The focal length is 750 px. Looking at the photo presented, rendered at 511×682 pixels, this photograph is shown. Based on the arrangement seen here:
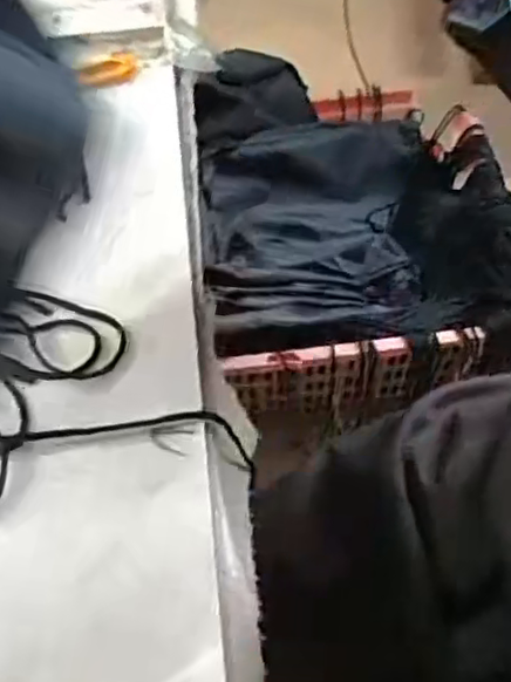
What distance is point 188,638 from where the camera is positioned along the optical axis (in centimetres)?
37.5

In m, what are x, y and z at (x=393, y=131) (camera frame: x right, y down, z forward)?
(0.201, -0.305, 1.075)

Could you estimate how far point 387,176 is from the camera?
1.113 metres

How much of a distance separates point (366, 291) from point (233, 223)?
199mm

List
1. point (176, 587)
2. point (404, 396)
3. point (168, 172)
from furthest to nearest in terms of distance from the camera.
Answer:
point (404, 396)
point (168, 172)
point (176, 587)

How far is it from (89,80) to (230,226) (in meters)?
0.473

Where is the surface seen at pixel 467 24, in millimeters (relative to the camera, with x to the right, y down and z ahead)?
(93, -140, 321)

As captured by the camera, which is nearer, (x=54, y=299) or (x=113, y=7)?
(x=54, y=299)

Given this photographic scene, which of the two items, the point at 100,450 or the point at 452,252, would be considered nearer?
the point at 100,450

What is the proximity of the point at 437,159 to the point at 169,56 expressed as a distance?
654 mm

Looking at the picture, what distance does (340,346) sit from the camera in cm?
90.8

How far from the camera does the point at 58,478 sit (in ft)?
1.352

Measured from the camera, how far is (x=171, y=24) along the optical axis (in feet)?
1.833

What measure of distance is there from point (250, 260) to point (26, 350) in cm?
53.3

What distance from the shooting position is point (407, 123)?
107.4 centimetres

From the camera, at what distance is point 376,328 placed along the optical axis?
0.926 m

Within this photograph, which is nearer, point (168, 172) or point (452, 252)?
point (168, 172)

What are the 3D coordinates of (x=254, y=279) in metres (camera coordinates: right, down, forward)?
(0.000, -0.076, 0.927)

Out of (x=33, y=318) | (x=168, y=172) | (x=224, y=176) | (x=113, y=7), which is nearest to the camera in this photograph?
(x=33, y=318)

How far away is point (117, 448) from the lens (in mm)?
416

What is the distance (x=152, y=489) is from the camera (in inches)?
16.14

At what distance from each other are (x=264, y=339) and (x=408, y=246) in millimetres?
282

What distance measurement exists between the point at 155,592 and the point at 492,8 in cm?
31.7
